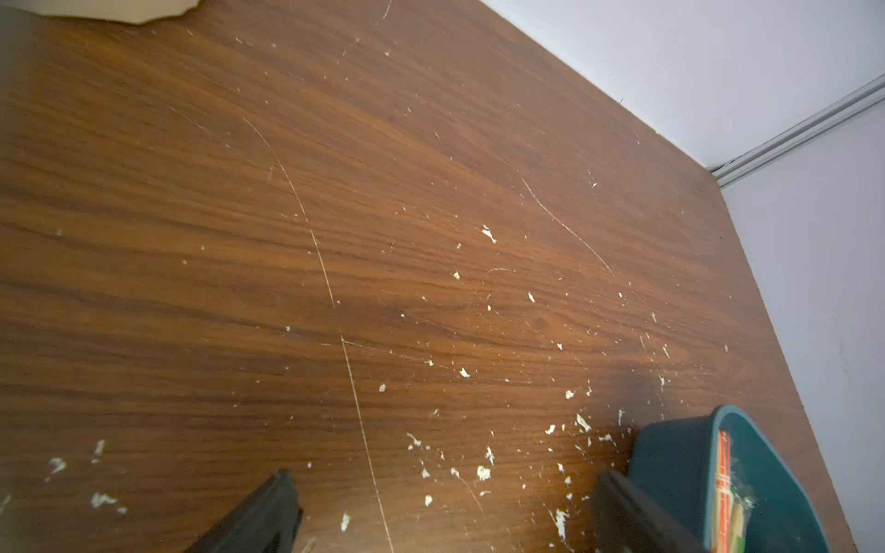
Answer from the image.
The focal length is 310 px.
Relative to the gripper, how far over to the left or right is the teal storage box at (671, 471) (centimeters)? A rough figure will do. The sideways correction needed to align the end effector with the teal storage box at (671, 471) is 15 cm to the right.
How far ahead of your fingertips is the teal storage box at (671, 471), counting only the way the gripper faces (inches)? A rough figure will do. Moving straight along its axis, the tool tip reaches the level of the teal storage box at (671, 471) after 3 in.
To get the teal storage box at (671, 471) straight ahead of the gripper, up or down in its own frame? In the gripper frame, pointing straight at the teal storage box at (671, 471) requires the gripper to move down.
